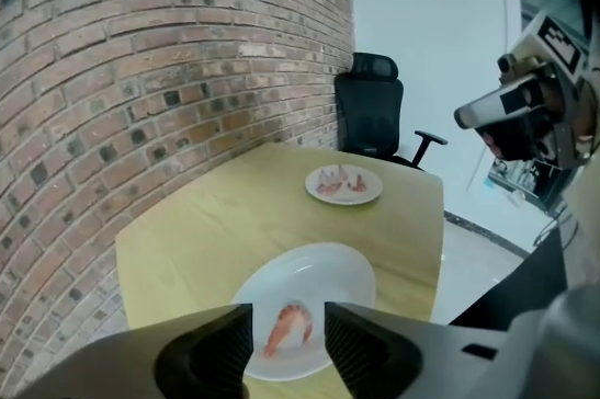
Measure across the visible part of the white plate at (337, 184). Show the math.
Real size ≈ 15.6 cm
Edges: (305, 184), (382, 184)
Size in pixels = 382 - 305 = 77 px
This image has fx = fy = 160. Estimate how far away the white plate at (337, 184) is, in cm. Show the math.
Distance = focal length × real size / size in pixels = 160 × 15.6 / 77 = 32.4 cm
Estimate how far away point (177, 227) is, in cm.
30.4
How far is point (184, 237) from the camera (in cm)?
27.9
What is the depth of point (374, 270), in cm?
18.8
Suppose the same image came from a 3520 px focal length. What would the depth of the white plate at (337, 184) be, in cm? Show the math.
Distance = focal length × real size / size in pixels = 3520 × 15.6 / 77 = 713.1 cm
